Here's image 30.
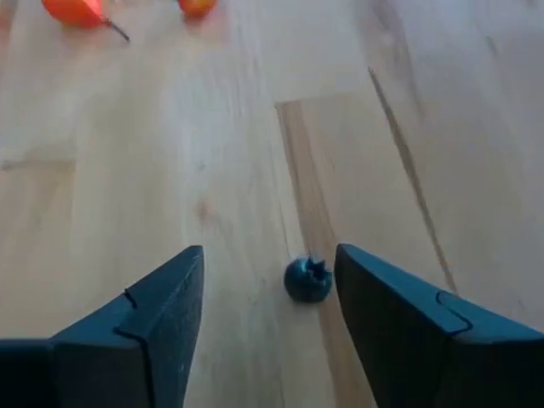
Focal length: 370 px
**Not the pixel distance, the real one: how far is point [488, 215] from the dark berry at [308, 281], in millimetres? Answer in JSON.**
{"result_mm": 70}

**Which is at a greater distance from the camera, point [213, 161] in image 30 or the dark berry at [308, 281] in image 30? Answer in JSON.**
{"result": "point [213, 161] in image 30"}

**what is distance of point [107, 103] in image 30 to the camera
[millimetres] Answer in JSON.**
{"result_mm": 162}

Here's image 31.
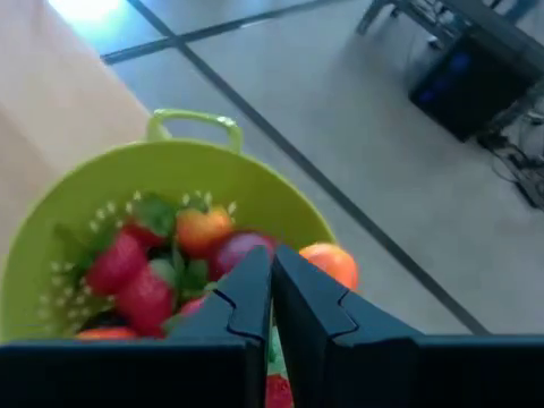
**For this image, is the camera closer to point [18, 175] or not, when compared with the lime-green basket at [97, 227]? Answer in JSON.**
{"result": false}

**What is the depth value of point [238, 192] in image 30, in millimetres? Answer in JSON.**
{"result_mm": 142}

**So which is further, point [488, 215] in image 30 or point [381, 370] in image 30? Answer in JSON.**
{"result": "point [488, 215] in image 30"}

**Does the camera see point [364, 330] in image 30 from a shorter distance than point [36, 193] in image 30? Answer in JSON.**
{"result": true}

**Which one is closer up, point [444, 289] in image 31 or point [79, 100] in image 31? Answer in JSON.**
{"result": "point [79, 100] in image 31"}

